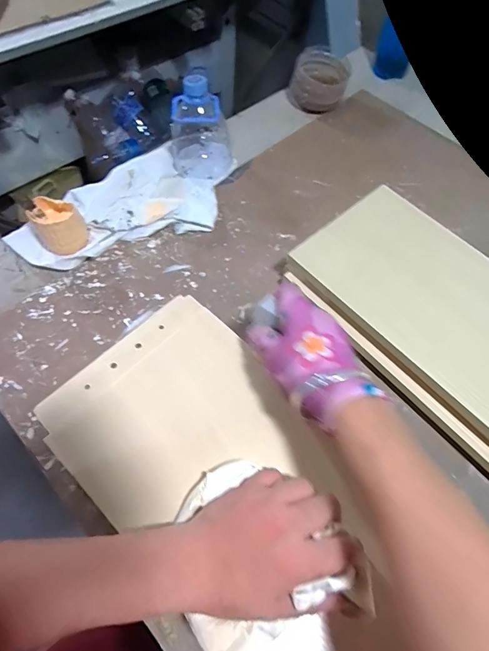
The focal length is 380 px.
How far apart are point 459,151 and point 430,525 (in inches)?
27.66

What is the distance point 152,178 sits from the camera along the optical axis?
59.0cm

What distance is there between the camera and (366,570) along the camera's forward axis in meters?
0.273

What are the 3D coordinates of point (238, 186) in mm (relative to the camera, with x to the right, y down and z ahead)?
(-10, -228, 615)

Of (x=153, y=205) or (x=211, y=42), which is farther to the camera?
(x=211, y=42)

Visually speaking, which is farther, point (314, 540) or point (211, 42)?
point (211, 42)

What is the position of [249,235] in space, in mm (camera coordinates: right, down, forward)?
(8, -135, 563)

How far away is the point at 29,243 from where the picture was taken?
1.750 ft

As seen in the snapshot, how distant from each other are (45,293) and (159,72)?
1263 millimetres

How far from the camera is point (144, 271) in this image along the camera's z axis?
52.0 centimetres

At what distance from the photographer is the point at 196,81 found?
52.2 centimetres

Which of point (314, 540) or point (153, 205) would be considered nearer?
point (314, 540)

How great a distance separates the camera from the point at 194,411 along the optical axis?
0.349 m

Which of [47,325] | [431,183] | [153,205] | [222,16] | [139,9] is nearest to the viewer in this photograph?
[47,325]

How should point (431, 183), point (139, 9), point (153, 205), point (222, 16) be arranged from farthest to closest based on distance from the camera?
point (222, 16) → point (139, 9) → point (431, 183) → point (153, 205)

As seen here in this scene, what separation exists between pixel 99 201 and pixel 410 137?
0.572 meters

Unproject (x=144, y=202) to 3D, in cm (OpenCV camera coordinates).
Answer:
(-14.7, -18.1, 55.0)

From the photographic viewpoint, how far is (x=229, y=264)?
53.5cm

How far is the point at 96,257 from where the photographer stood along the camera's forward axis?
0.520 meters

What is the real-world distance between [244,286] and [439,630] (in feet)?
1.333

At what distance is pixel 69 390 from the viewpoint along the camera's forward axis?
14.99 inches

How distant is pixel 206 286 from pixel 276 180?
0.796 ft

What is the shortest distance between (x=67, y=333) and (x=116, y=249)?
0.141 metres
